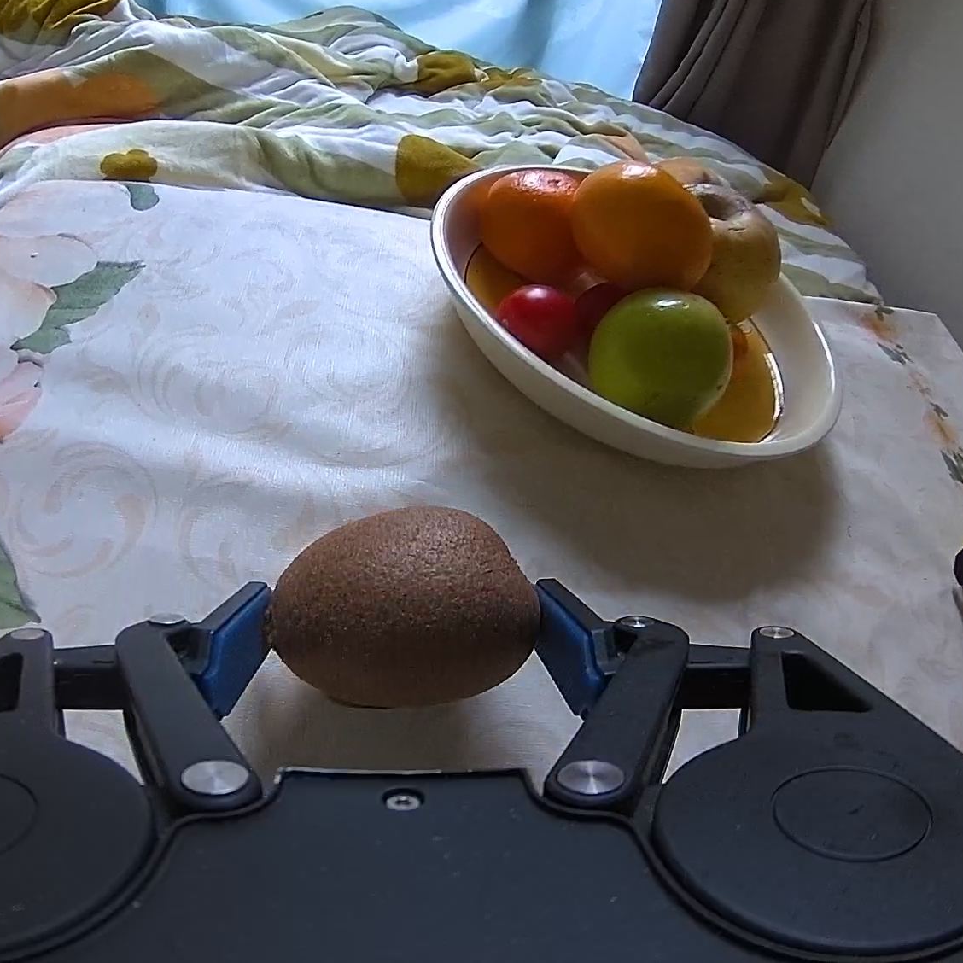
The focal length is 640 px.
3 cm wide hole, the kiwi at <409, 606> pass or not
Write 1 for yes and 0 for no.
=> 0
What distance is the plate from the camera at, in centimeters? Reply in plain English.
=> 23.7 cm, roughly.
